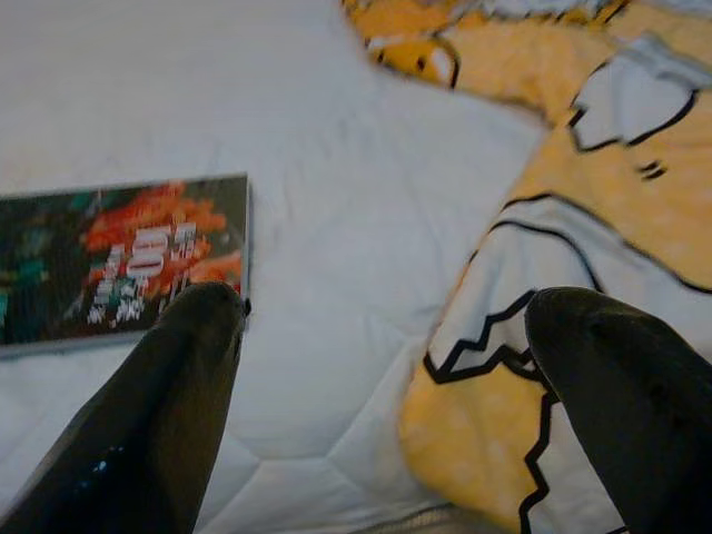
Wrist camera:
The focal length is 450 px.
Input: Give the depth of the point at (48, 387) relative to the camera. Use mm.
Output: 269 millimeters
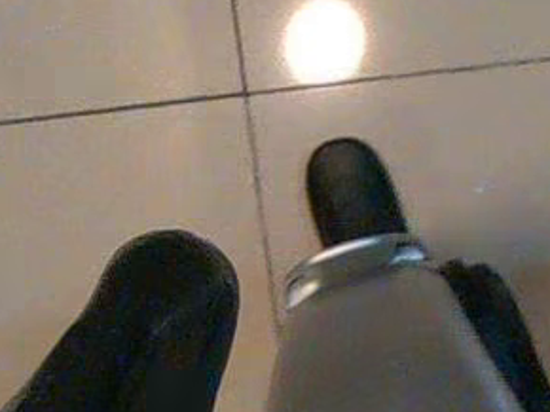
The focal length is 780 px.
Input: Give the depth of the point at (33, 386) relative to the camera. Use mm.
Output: 75 millimeters
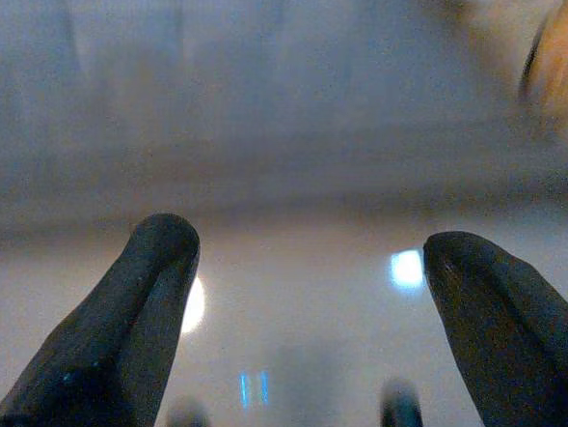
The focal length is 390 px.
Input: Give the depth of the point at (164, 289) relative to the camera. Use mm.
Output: 78 millimeters
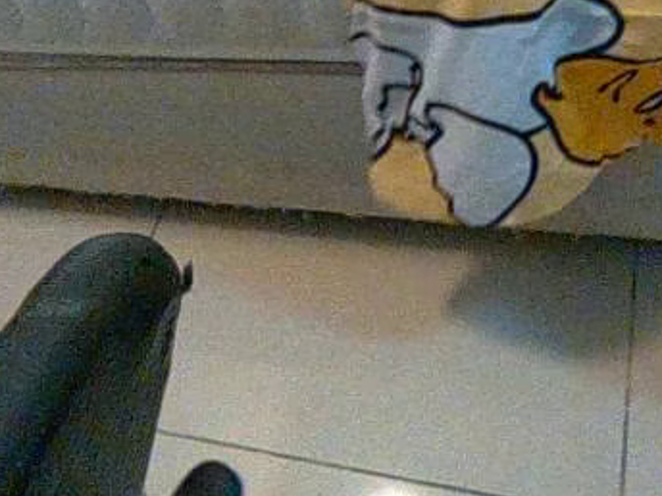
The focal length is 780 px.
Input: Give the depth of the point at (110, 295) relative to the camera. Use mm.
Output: 85 millimeters
